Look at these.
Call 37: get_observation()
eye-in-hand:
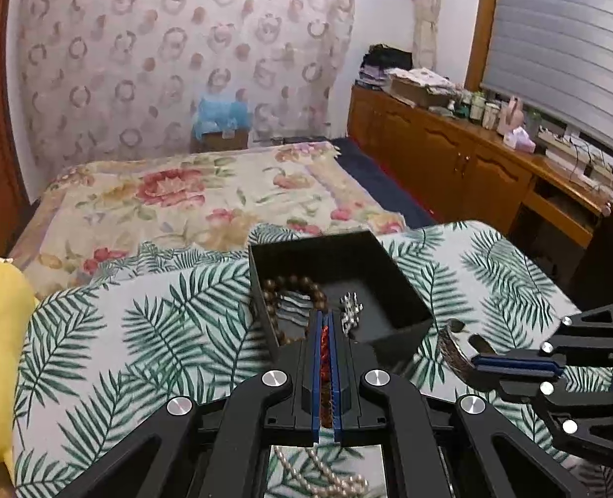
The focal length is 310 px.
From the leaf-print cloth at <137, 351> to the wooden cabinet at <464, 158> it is 1.6 m.
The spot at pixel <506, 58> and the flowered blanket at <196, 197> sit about 1.9 m from each other.
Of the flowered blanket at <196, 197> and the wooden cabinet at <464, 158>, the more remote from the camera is the wooden cabinet.
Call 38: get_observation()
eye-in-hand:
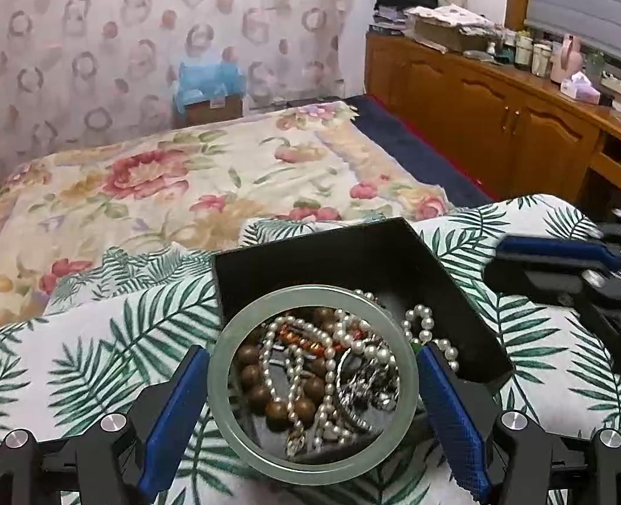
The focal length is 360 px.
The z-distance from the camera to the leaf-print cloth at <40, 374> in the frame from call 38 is 0.2 m.
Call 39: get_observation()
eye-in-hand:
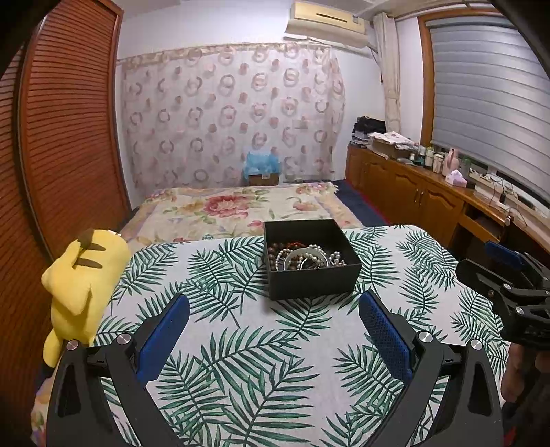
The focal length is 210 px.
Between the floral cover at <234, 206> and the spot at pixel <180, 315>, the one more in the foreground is the spot at pixel <180, 315>.
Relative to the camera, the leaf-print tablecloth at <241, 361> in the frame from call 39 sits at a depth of 0.2 m.
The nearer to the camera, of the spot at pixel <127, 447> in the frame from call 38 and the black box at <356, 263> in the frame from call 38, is the spot at pixel <127, 447> in the frame from call 38.
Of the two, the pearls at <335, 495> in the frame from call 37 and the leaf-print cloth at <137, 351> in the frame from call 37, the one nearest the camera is the pearls.
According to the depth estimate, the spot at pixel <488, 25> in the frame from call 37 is 1.3 m from the camera.
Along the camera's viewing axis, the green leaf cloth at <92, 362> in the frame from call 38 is 0.2 m out.
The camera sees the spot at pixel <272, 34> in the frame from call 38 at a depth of 1.7 m.
